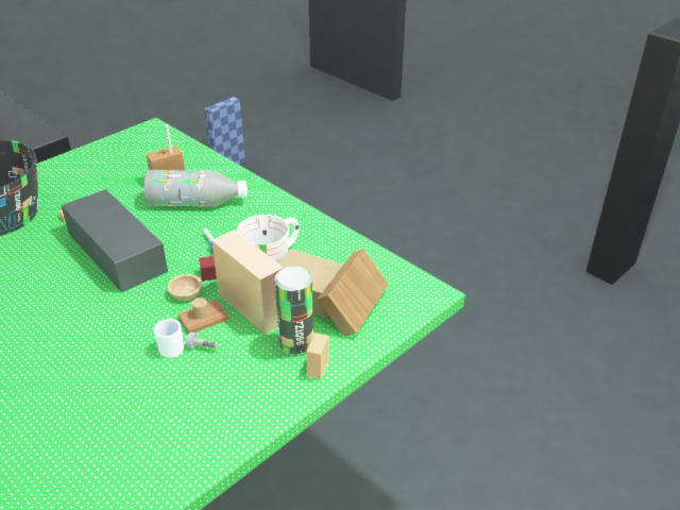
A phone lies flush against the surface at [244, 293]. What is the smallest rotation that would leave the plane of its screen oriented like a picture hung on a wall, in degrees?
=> 0 degrees
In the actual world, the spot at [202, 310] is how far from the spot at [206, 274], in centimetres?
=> 10.7 cm
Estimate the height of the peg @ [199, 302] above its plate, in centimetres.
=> 2.5 cm
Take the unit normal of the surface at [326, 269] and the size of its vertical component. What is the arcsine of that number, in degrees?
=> 90 degrees
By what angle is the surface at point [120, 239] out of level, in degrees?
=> 0 degrees
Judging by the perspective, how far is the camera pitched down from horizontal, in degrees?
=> 38 degrees
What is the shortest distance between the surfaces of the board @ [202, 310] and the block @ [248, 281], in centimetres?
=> 1.4 cm
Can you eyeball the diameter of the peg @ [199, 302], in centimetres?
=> 2.3 cm
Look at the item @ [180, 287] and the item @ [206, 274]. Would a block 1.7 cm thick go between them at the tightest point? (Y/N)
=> N
